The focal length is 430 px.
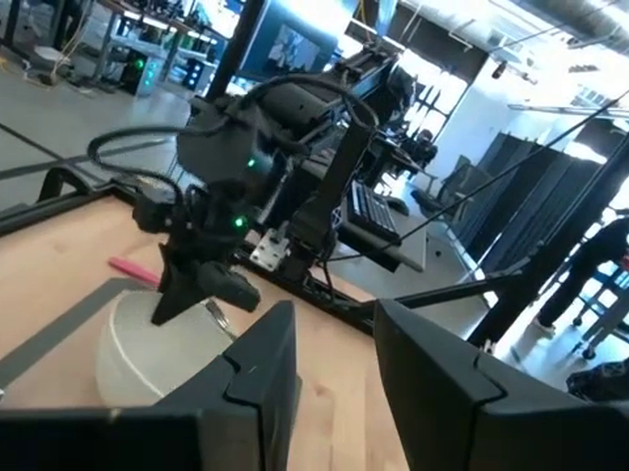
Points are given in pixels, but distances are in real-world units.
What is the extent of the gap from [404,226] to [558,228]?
2.131ft

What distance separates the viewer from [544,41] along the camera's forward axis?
4.78 m

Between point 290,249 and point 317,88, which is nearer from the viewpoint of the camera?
point 317,88

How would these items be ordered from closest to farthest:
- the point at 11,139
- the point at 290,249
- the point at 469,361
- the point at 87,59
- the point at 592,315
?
the point at 469,361
the point at 290,249
the point at 11,139
the point at 592,315
the point at 87,59

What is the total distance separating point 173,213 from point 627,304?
4468 mm

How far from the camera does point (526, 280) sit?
2.400ft

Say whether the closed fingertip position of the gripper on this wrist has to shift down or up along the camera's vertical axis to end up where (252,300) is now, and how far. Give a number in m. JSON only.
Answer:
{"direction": "down", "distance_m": 0.037}

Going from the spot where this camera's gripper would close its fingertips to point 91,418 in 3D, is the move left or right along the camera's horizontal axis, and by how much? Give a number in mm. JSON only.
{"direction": "left", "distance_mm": 23}

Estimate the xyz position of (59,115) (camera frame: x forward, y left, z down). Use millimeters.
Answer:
(3335, 2074, -975)

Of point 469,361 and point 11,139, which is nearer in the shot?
point 469,361

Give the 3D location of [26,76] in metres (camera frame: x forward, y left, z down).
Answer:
(3.738, 2.638, -1.460)

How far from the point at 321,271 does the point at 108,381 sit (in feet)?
1.85

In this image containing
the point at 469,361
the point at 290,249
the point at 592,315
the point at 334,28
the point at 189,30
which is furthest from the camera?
the point at 189,30

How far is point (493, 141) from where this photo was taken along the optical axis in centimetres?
514.5

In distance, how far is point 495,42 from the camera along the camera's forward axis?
16.187 ft

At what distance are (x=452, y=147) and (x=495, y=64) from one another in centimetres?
100.3

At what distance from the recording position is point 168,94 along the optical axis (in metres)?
5.35

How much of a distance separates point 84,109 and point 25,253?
3840 millimetres

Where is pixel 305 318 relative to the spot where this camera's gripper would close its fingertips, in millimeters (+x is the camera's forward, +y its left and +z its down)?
(622, 20, 124)

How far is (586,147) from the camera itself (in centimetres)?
438.9

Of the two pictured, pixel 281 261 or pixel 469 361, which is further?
pixel 281 261

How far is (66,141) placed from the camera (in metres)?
2.97

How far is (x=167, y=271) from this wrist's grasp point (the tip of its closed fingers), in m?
0.35

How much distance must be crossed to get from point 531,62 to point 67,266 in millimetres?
5524

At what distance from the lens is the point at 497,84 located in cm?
498.1

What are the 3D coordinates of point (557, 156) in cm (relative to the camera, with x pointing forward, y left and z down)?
(448.7, -250.0, -81.6)

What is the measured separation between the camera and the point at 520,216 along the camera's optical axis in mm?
4651
